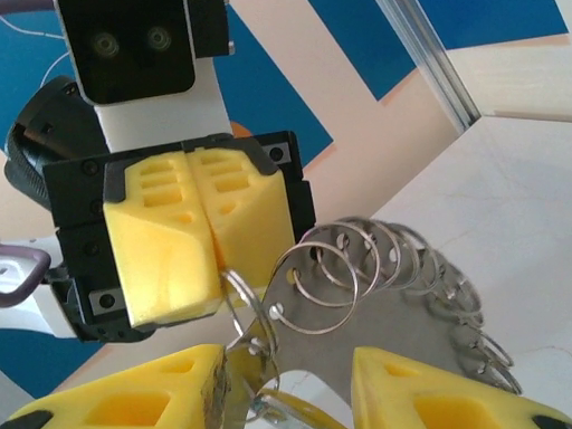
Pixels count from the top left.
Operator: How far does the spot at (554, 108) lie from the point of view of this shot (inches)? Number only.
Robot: 25.9
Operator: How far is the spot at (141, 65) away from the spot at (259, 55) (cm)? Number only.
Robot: 60.3
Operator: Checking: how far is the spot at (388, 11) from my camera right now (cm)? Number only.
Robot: 75.8
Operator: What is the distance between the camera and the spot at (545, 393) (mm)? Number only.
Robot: 377
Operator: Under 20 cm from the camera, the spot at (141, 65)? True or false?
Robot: true
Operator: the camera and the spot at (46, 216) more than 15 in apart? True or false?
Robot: true
